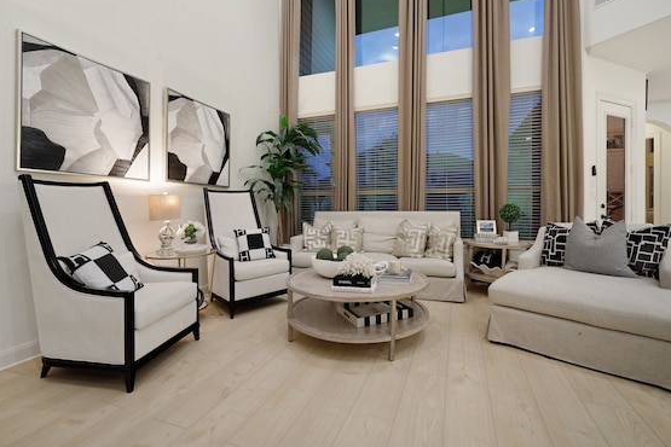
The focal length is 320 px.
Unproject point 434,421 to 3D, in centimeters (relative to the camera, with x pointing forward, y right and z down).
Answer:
(148, 46, 90)

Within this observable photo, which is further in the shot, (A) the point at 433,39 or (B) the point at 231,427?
(A) the point at 433,39

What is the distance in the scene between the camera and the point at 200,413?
1574mm

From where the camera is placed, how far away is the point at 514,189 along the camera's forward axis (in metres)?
3.81

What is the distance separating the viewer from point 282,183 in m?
4.49

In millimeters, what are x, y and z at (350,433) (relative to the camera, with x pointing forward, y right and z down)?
(1421, 67, 908)

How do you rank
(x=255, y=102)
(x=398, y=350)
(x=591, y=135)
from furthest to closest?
(x=255, y=102) > (x=591, y=135) > (x=398, y=350)

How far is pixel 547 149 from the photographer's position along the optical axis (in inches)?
140

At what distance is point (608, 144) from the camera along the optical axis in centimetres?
385

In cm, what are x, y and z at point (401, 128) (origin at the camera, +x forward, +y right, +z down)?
(419, 90, -127)

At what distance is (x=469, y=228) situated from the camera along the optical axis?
13.2 ft

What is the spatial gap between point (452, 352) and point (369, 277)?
30.2 inches

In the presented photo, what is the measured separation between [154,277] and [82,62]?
172 cm

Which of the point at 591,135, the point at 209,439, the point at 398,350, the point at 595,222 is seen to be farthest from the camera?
the point at 591,135

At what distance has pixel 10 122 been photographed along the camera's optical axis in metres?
2.08

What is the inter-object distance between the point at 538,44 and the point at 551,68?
0.37 meters

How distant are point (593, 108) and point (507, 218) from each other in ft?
5.76

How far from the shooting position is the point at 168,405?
1647 mm

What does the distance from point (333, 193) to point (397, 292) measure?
113 inches

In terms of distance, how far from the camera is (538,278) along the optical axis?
7.23 feet

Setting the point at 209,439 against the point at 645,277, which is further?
the point at 645,277

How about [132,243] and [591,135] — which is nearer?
[132,243]

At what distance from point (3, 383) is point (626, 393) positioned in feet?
11.2
